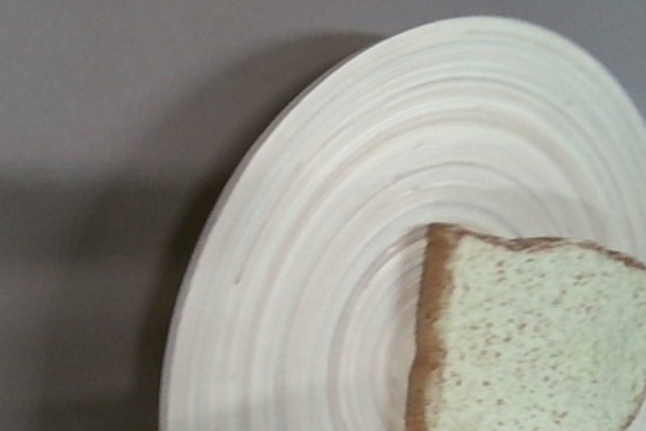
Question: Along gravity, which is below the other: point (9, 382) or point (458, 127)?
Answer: point (9, 382)

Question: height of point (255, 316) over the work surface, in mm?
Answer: 26

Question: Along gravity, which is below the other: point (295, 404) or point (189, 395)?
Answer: point (295, 404)

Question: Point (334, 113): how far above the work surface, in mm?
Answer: 37

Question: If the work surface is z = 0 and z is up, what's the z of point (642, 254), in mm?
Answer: 37

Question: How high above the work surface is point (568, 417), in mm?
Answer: 39

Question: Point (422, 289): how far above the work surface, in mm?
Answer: 15

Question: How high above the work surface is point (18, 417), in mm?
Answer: 0

